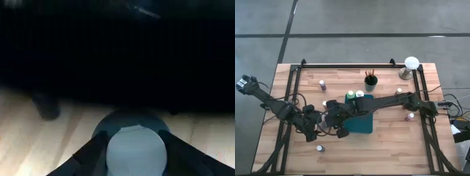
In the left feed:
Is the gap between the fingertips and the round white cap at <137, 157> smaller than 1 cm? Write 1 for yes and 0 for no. 0
